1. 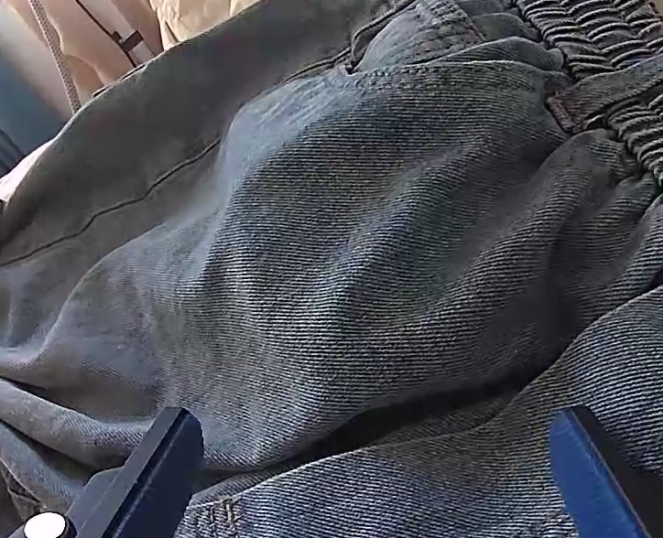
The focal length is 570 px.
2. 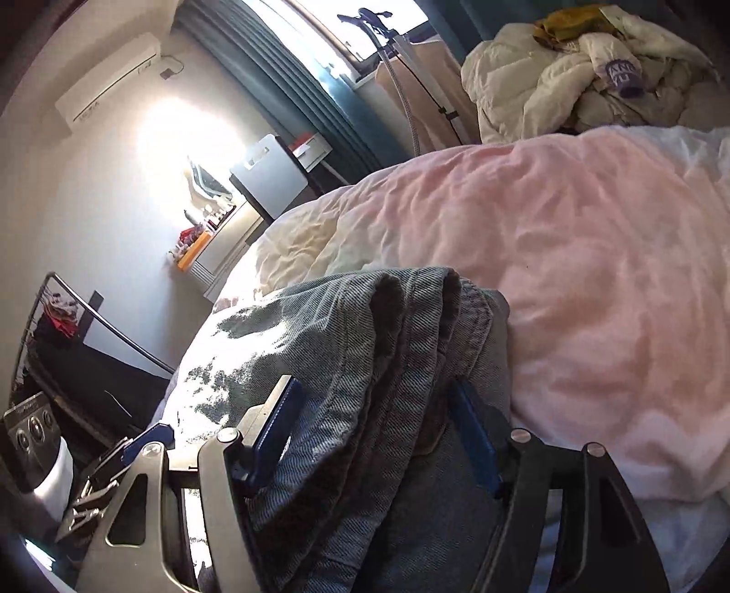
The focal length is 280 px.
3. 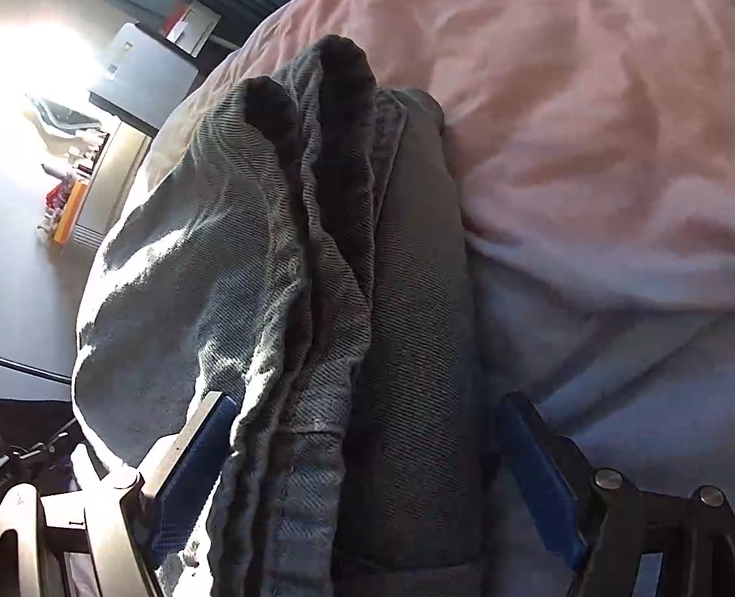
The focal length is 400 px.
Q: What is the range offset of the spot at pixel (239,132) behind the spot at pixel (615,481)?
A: 6.0cm
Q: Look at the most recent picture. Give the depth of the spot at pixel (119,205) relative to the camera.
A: 114.6cm
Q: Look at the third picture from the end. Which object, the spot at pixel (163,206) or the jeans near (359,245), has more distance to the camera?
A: the spot at pixel (163,206)
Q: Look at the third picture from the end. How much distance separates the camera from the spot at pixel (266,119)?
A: 20.9cm
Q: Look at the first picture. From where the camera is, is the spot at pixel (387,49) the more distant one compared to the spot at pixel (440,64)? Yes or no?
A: yes
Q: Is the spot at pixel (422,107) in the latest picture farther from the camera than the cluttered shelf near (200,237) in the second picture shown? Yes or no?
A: no
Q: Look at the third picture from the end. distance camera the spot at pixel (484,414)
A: 13.6cm
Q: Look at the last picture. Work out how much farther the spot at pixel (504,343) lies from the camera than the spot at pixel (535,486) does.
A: 4.3cm
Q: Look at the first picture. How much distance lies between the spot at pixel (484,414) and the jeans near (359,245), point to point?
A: 5.7cm
